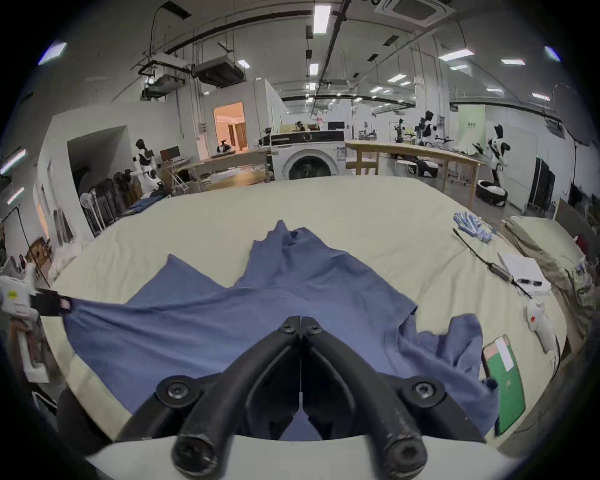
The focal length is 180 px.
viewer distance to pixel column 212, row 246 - 42 centimeters
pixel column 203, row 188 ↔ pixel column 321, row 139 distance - 133 centimeters
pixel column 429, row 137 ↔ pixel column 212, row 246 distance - 448 centimeters
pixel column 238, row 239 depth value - 45 centimeters
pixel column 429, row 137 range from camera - 278 centimeters
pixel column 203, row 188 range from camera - 171 centimeters
